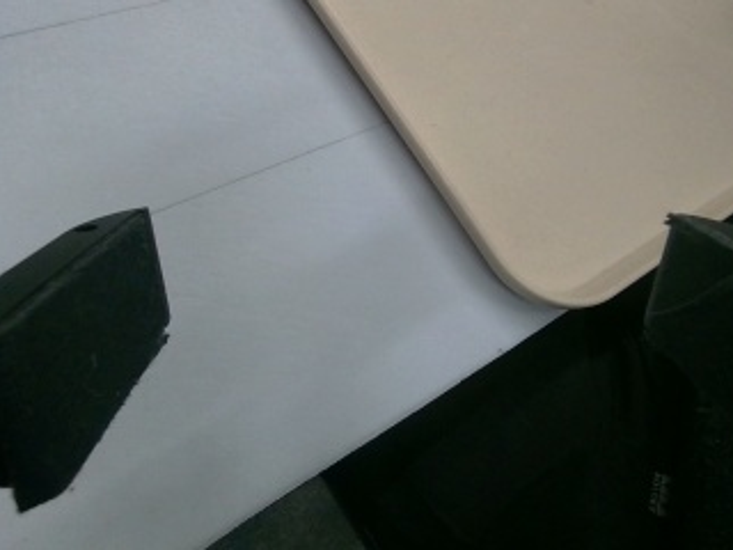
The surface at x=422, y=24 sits 23.6 centimeters from the camera.
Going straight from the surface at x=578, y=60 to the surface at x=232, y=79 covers 17.1 centimeters.
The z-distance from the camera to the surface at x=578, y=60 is 24.9 centimeters.
